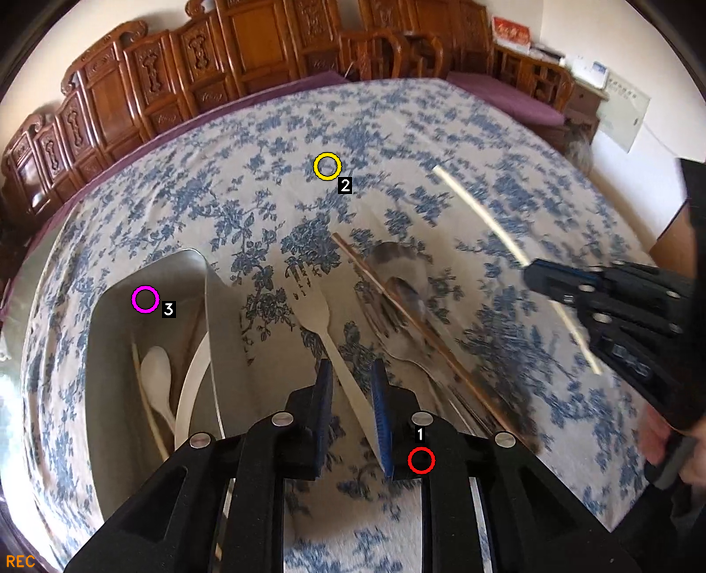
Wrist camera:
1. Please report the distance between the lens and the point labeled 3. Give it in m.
0.173 m
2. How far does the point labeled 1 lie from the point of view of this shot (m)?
0.064 m
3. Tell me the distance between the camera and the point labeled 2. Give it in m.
0.275 m
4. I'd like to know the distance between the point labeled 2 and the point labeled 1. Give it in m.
0.289 m
